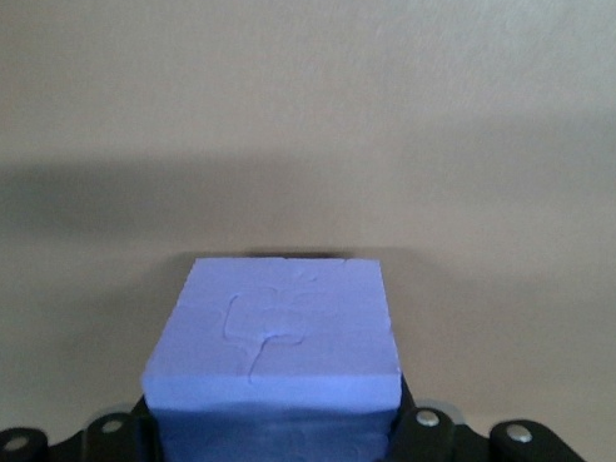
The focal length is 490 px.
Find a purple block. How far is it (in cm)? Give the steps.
Pixel: (272, 382)
Edge pixels: (143, 374), (400, 374)
Apparent span = 400 - 143 = 257 px
True span: about 5.9 cm
Distance from the camera = focal length * true span / apparent span = 490 * 5.9 / 257 = 11.2 cm
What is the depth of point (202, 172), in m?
0.186
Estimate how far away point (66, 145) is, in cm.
18.5
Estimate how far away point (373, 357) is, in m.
0.117
